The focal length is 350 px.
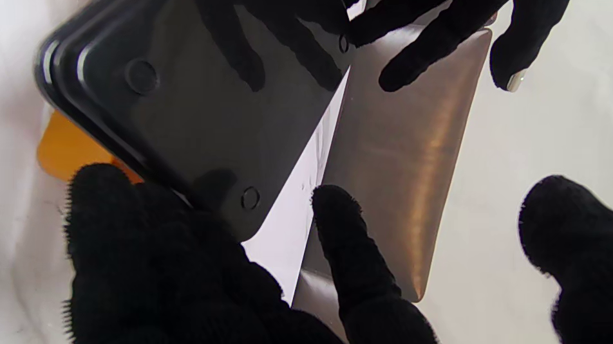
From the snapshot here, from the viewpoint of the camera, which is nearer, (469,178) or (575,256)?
(575,256)

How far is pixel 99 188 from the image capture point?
0.287ft

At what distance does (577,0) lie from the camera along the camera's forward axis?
0.422 meters

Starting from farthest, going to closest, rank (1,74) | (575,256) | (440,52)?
(440,52) → (1,74) → (575,256)

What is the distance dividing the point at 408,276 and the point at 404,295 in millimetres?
25

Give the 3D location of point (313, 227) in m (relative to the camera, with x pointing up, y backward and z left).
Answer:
(-0.085, -0.537, -0.011)

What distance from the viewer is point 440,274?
43.2cm

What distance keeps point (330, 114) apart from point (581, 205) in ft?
1.495

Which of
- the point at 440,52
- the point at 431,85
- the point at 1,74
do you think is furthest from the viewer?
the point at 431,85

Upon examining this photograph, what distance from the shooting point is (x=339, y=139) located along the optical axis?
0.534 meters

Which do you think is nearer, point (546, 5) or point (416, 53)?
point (546, 5)

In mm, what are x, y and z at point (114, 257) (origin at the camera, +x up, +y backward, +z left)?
(-18, -75, 40)

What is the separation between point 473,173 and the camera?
1.435ft

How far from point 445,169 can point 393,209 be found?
3.36 inches

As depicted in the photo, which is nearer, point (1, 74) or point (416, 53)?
point (1, 74)

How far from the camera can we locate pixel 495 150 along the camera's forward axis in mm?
432

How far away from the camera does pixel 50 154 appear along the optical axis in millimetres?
189

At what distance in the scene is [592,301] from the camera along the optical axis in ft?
0.191

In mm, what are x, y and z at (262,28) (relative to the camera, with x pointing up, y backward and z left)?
(53, -130, 16)

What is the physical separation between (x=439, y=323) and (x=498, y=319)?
0.220 feet

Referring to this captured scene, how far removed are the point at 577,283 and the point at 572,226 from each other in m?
0.012

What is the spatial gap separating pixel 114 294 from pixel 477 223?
43.3cm

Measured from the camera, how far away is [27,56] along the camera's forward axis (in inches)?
7.22
